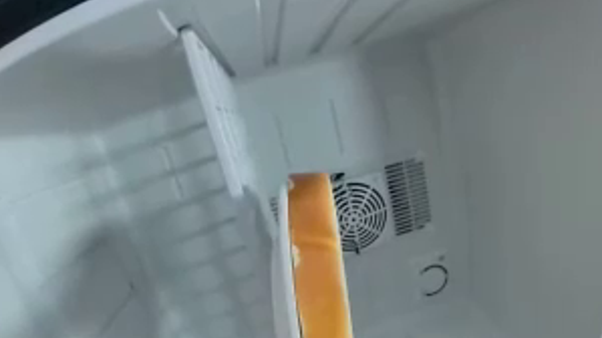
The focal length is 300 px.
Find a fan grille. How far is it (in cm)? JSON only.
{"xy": [361, 206], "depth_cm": 33.1}
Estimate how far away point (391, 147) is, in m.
0.32
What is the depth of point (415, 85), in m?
0.31
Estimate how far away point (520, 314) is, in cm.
26.3
